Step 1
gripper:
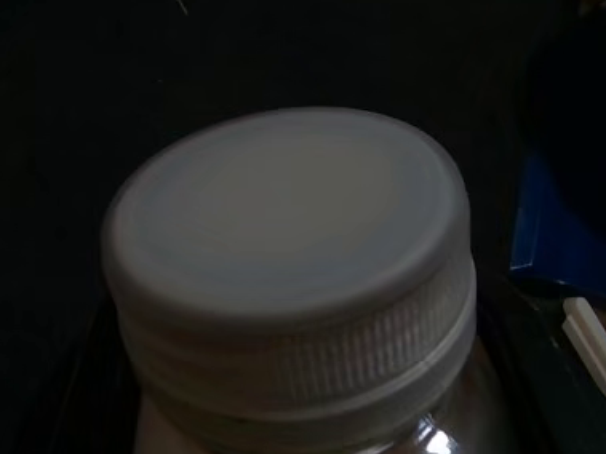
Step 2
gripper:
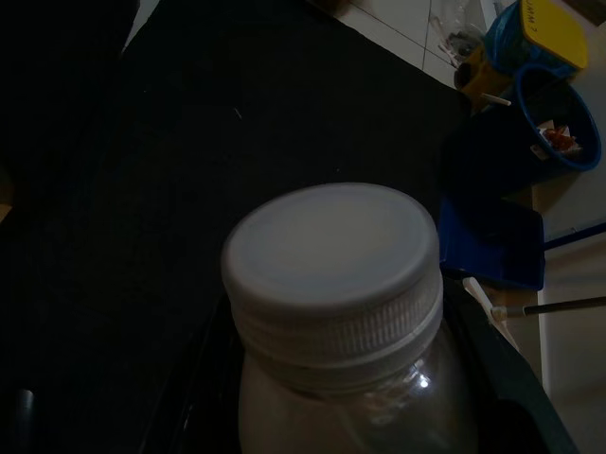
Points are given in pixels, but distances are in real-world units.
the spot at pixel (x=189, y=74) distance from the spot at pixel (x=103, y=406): 504 mm
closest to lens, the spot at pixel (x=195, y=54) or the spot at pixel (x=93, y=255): the spot at pixel (x=93, y=255)
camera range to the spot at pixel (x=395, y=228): 67 mm
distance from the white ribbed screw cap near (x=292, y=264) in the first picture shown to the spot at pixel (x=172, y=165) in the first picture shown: 21 mm
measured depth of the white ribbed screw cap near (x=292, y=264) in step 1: 59 mm
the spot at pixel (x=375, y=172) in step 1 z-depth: 68 mm
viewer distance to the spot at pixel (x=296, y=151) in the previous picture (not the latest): 69 mm
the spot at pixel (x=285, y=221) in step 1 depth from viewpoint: 63 mm
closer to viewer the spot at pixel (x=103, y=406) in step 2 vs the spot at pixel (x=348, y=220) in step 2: the spot at pixel (x=348, y=220) in step 2
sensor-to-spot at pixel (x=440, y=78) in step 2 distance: 894 mm
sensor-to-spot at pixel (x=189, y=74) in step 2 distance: 630 mm
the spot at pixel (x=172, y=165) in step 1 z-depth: 72 mm
